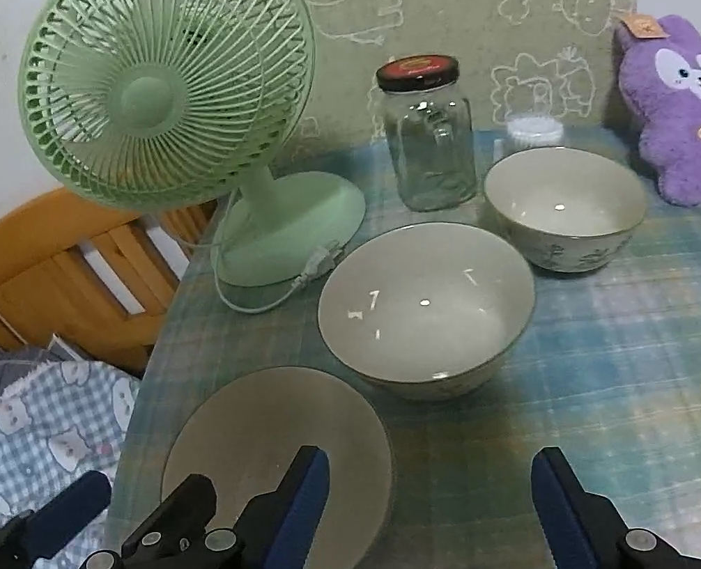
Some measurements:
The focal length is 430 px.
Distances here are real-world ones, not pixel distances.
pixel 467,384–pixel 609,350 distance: 12.0 cm
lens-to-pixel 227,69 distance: 23.7 cm
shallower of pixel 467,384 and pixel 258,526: pixel 258,526
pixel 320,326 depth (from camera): 24.5 cm
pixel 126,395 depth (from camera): 68.3 cm
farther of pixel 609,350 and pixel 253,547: pixel 609,350
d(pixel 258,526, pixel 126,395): 73.2 cm
